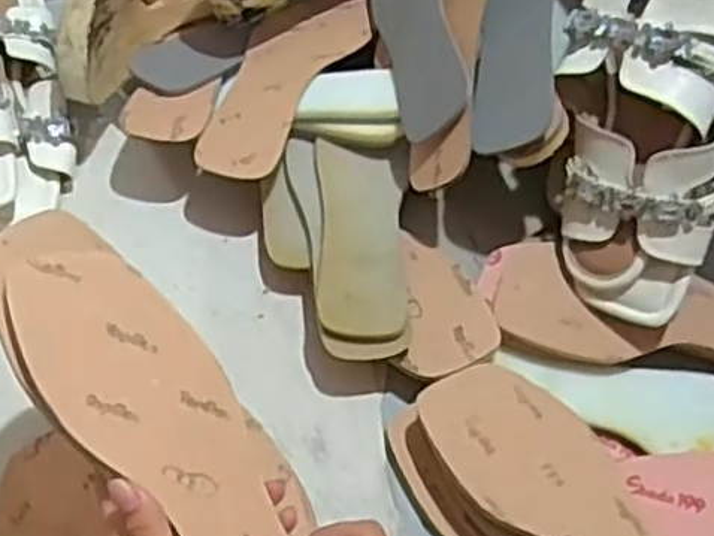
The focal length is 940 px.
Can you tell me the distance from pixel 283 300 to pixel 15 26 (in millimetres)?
304

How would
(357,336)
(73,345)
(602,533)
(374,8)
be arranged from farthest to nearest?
(374,8)
(357,336)
(602,533)
(73,345)

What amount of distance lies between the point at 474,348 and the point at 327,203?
142mm

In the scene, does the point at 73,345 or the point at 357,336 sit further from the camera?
the point at 357,336

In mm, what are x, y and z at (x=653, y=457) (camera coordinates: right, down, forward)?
(186, 120, 593)

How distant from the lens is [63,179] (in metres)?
0.686

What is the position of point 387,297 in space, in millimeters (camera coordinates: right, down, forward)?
(20, 20, 612)

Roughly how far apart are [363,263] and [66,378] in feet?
0.836

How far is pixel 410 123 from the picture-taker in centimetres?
64.4

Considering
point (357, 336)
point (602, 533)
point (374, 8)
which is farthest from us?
point (374, 8)

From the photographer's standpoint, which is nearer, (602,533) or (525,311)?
(602,533)

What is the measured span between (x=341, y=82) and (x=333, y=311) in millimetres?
186

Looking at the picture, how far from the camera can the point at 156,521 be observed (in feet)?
1.300

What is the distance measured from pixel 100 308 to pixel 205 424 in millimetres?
74

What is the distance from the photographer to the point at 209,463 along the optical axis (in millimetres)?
431

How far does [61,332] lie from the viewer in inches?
16.67

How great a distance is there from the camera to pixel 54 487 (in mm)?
531

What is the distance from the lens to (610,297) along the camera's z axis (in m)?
0.617

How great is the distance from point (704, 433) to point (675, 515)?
6.3 centimetres

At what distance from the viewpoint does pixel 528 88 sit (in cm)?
60.4

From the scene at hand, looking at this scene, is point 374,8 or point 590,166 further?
point 374,8

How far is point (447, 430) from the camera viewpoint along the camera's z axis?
0.560 m

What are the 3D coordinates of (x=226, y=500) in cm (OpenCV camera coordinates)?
(-6.0, 10.8, 42.7)
